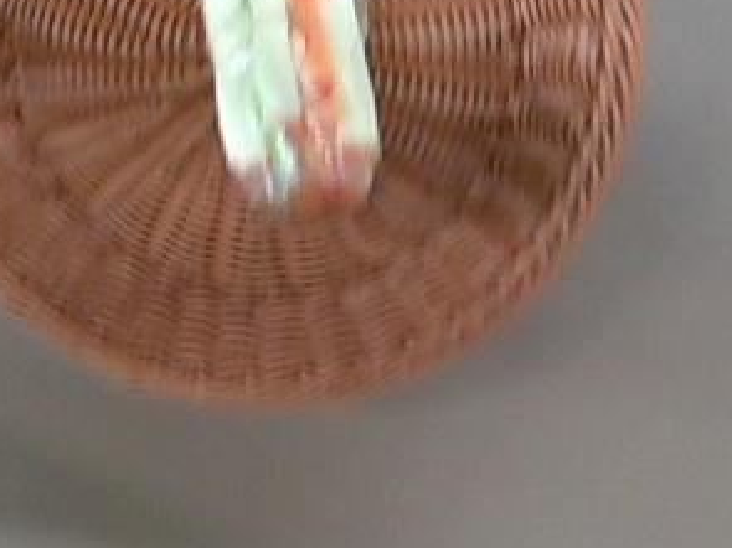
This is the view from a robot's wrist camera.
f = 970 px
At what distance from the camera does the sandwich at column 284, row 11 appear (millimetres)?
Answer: 318 mm.
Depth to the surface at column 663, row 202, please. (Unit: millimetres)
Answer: 428 mm.
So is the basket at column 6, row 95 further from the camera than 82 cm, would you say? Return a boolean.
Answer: False
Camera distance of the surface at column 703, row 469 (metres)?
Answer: 0.476 m.
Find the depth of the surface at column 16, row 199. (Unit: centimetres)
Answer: 41.4 cm.
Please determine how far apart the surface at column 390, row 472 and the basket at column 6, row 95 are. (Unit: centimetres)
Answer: 25.6 cm.
